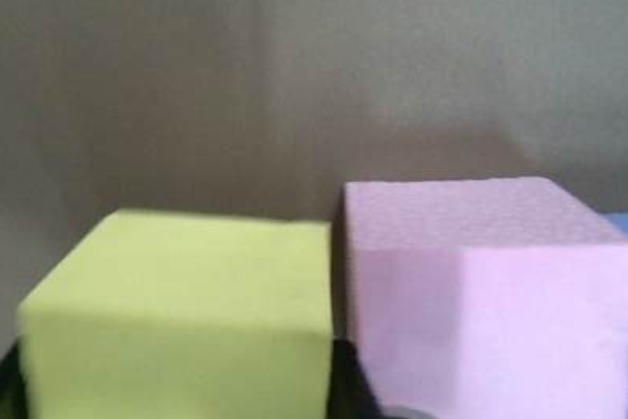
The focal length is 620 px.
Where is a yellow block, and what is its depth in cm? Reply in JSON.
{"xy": [176, 340], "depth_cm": 11.9}
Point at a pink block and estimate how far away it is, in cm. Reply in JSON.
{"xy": [495, 293], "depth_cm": 13.5}
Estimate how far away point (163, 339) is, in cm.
11.9
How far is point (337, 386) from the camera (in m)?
0.134
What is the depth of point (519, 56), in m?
0.177
